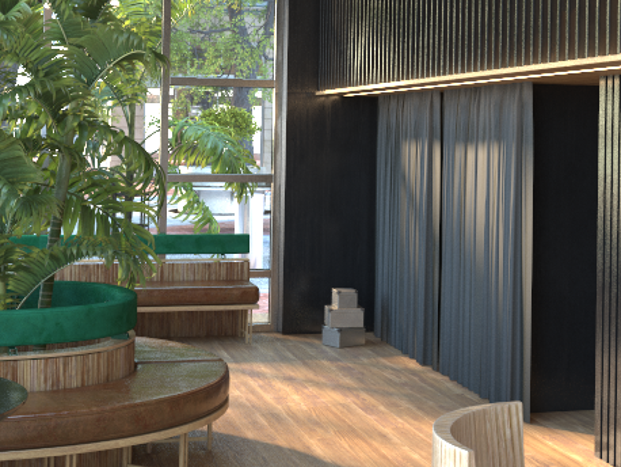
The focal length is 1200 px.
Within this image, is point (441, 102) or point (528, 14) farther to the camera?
point (441, 102)

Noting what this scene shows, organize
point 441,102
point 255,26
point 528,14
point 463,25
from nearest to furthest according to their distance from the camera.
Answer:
point 528,14 < point 463,25 < point 441,102 < point 255,26

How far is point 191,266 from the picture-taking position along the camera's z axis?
10113mm

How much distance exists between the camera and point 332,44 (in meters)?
9.75

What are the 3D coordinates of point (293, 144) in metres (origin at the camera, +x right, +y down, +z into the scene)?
(-0.14, -0.75, 10.18)

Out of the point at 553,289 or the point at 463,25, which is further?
the point at 553,289

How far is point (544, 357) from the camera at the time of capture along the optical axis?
7508 millimetres

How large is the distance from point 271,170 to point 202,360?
398cm

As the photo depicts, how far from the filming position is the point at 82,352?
5.89m

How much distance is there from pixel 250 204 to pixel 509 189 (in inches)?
134

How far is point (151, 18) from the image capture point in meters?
10.0

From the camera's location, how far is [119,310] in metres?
6.06

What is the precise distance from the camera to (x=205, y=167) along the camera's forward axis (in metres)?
10.3

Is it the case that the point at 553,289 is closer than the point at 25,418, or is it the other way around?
the point at 25,418

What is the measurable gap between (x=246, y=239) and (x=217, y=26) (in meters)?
1.82

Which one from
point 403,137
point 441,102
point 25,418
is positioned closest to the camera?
point 25,418

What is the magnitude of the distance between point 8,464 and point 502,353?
3139mm

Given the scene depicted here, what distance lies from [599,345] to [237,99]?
4725mm

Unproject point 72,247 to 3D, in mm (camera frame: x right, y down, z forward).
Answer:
(-1186, 66, 6088)

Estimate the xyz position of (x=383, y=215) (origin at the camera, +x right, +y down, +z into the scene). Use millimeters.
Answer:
(603, -156, 10012)

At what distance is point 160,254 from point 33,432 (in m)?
4.80

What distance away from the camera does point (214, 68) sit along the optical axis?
33.4ft

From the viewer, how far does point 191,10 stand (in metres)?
10.1
